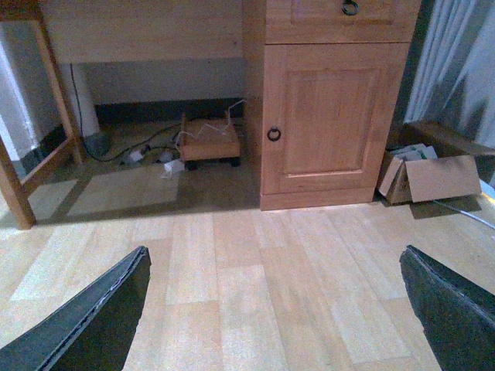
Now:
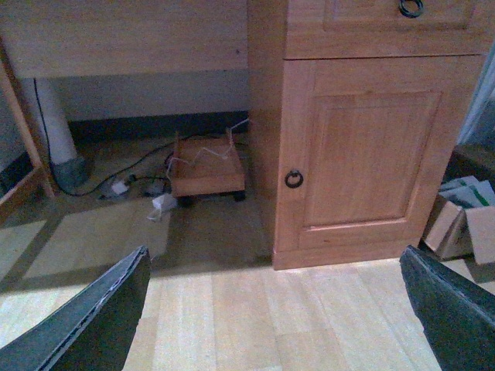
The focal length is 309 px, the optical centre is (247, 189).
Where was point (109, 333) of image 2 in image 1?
on the gripper
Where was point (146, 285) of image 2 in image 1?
on the gripper
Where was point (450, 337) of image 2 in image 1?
on the gripper
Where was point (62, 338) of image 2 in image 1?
on the gripper
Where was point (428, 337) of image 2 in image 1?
on the gripper
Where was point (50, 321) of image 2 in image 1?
on the gripper
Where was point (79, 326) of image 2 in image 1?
on the gripper
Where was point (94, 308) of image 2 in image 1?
on the gripper
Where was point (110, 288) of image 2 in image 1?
on the gripper
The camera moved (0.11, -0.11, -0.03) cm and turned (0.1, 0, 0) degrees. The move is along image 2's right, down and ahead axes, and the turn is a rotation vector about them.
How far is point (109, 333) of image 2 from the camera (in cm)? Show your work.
Same point in image 1: it moves with the camera, so can't triangulate
Estimated depth ≈ 7.6 cm
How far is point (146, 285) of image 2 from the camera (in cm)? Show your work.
Same point in image 1: it moves with the camera, so can't triangulate
Estimated depth ≈ 9.9 cm
